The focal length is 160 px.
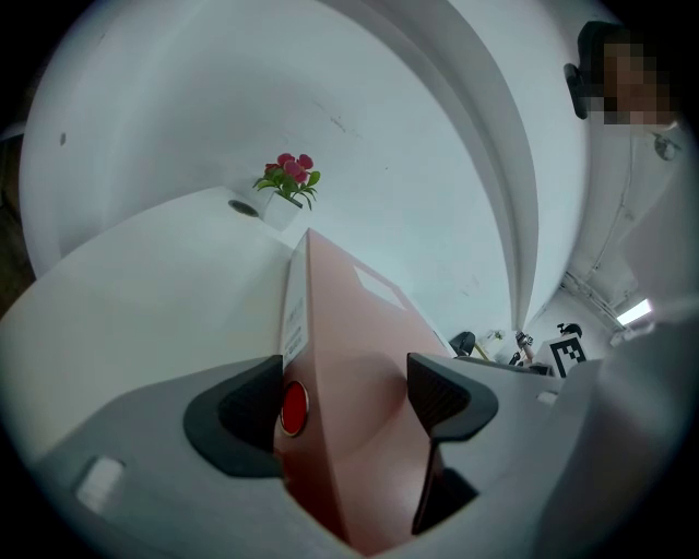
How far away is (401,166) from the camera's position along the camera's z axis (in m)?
0.42

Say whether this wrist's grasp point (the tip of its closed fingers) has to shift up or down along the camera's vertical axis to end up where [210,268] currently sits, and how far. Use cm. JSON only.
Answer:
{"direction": "up", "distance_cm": 6.3}

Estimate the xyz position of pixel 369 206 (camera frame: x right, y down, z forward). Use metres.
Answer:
(0.061, -0.211, 0.471)

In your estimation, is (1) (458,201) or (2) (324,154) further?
(1) (458,201)

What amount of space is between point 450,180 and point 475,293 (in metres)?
0.83

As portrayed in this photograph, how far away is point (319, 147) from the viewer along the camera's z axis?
1.142 feet

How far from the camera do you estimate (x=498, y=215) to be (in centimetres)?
64.4

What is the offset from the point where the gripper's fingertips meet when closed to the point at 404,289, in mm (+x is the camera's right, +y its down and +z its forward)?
(242, 6, 611)

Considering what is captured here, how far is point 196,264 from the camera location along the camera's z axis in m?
0.14

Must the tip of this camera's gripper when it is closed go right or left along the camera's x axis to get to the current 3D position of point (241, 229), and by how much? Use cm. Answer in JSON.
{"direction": "left", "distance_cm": 19.2}

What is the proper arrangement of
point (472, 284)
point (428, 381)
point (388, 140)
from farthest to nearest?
point (472, 284), point (388, 140), point (428, 381)

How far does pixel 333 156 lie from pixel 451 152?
0.41 m

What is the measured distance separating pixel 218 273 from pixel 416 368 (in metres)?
0.20

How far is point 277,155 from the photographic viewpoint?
331 mm

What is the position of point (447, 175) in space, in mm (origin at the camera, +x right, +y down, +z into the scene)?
(341, -355, 471)

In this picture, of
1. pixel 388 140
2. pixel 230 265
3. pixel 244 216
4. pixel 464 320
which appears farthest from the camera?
pixel 464 320

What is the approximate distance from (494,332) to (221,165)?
107.85 inches

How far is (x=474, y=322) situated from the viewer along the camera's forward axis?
4.118ft

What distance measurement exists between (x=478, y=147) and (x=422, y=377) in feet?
2.61

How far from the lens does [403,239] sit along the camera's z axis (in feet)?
1.87

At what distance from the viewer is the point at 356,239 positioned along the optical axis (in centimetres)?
52.0

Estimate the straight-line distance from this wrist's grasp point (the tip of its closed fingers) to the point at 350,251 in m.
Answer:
0.45

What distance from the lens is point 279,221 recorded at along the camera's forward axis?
0.32 m

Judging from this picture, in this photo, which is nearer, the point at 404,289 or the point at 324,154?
the point at 324,154

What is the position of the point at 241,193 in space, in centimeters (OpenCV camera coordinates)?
(-27.5, -21.3, 35.2)

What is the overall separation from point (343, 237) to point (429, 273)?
1.481 feet
